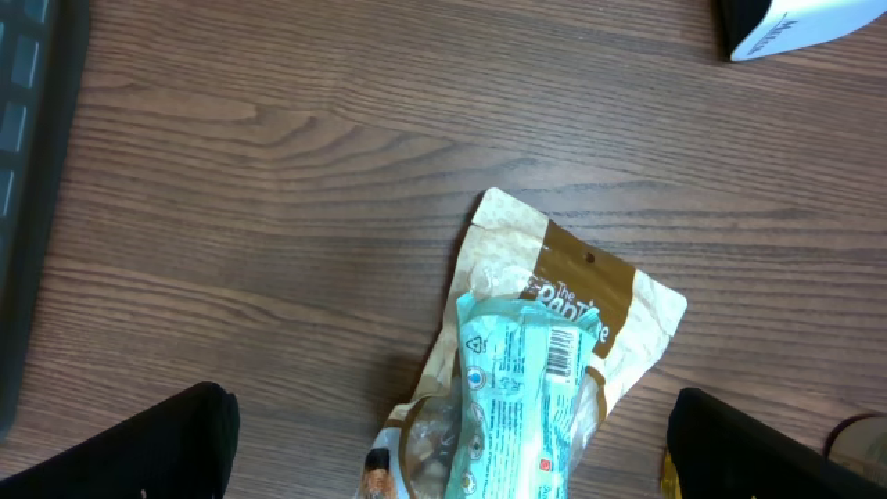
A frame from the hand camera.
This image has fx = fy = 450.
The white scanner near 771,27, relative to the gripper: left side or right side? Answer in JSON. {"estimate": "right"}
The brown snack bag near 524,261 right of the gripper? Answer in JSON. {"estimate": true}
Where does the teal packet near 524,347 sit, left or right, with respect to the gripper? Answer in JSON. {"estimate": "right"}
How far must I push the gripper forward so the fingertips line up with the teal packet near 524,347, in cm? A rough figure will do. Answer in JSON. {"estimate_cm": 12}
